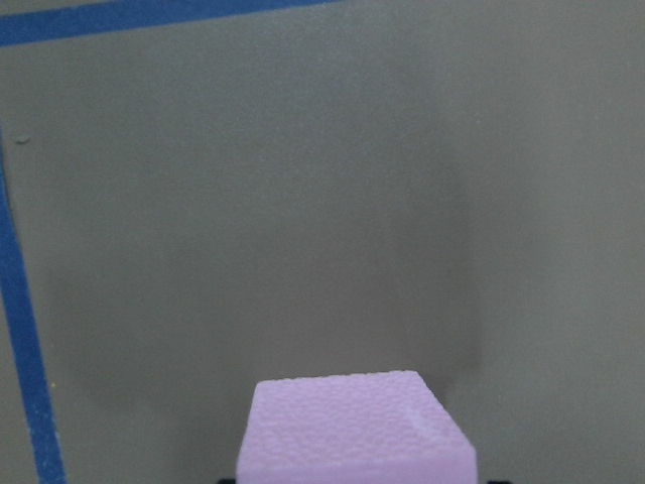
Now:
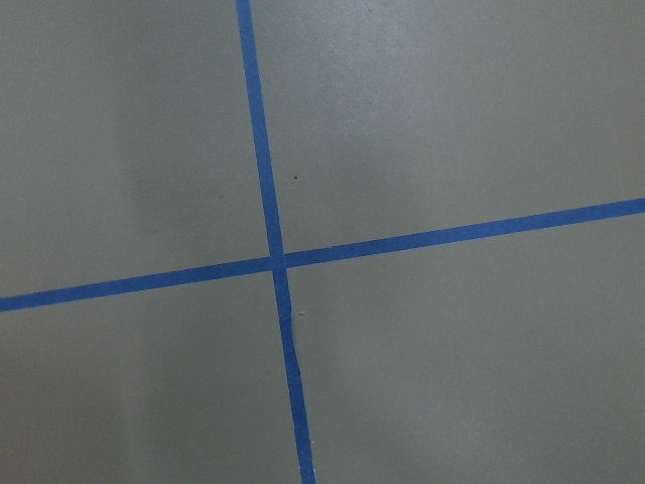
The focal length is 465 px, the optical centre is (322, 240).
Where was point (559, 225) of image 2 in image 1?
out of view
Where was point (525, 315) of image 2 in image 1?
[449, 149]
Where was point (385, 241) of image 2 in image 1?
out of view
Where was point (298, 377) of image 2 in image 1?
[20, 265]
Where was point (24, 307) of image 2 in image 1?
out of view
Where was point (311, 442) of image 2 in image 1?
[50, 384]
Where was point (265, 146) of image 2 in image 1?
out of view
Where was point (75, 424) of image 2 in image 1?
out of view
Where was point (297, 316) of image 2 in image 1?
[13, 146]
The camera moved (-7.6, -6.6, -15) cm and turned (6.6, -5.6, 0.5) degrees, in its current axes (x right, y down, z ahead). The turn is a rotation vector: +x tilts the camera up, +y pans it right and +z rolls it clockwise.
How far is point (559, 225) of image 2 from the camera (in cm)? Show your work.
In image 1: out of view, so can't triangulate
Estimated depth ≈ 32.2 cm
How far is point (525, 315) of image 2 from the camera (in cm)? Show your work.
In image 1: (449, 149)
Lens distortion: small
With the camera's turn undone = (449, 149) rotated by (-6.6, 5.6, -0.5) degrees = (496, 200)
Parallax in y = 200 - 315 = -115 px
Pixels from centre = 200 - 240 = -40 px
Depth = (focal length × move down - pixels from centre × move ahead) / parallax = (465 × (-6.6) - (-40) × (-15)) / (-115) = (-3069 - 600) / (-115) = -3669 / (-115) = 31.9 cm
